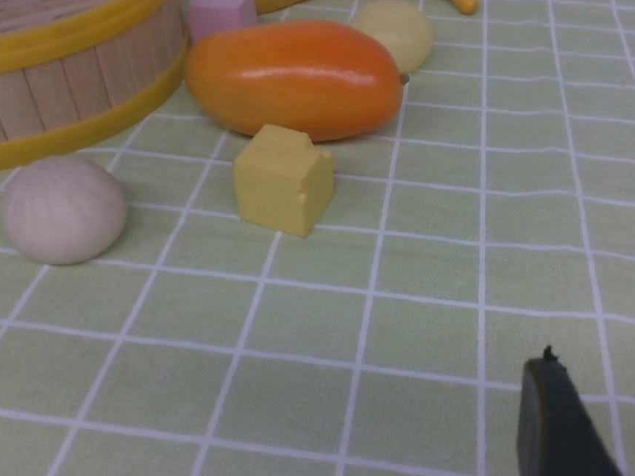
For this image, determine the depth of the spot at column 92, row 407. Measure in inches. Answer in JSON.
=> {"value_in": 9.9}
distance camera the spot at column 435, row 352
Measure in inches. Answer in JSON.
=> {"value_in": 10.3}
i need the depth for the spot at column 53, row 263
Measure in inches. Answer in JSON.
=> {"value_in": 11.9}
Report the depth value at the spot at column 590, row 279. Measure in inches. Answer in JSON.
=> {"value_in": 11.3}
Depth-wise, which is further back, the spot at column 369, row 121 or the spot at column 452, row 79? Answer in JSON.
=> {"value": "spot at column 452, row 79"}
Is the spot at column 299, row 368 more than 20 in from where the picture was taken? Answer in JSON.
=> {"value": false}
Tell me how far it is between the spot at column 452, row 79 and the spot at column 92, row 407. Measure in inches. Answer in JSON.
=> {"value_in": 11.3}
